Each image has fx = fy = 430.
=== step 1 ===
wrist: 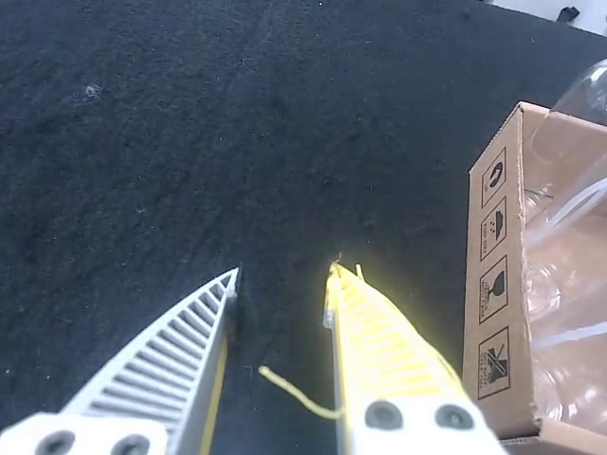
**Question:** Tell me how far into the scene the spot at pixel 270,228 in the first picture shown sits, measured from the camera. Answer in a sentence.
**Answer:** The depth of the spot at pixel 270,228 in the first picture shown is 8.5 inches.

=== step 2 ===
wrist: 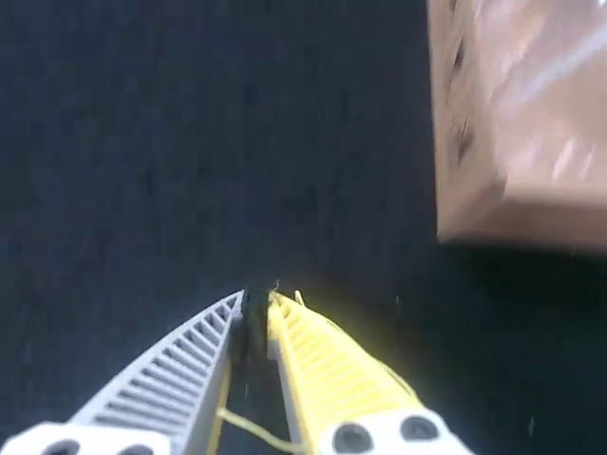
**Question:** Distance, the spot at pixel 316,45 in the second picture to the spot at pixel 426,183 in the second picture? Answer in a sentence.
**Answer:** The distance of the spot at pixel 316,45 in the second picture from the spot at pixel 426,183 in the second picture is about 3.4 inches.

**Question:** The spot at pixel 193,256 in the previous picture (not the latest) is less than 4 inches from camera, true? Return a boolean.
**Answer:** false

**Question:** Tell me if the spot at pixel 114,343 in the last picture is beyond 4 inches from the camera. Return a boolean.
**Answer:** true

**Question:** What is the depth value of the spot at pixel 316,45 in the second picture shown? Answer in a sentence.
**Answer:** In camera coordinates, the spot at pixel 316,45 in the second picture shown has a depth of 8.2 inches.

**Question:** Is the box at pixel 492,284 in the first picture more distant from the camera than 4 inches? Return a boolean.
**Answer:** true

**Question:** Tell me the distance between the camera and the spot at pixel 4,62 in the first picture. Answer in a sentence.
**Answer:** The distance from the camera to the spot at pixel 4,62 in the first picture is 10.5 inches.

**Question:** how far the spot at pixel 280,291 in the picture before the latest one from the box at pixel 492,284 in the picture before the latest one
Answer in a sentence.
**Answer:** Taking depth into account, the spot at pixel 280,291 in the picture before the latest one and the box at pixel 492,284 in the picture before the latest one are 3.6 inches apart.

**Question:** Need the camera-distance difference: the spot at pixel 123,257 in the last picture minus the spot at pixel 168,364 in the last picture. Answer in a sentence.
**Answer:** Depth-wise, the spot at pixel 123,257 in the last picture exceeds the spot at pixel 168,364 in the last picture by 2.7 inches.

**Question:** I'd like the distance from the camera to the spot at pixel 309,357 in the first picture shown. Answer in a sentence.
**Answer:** From where the picture was taken, the spot at pixel 309,357 in the first picture shown is about 7.3 inches away.

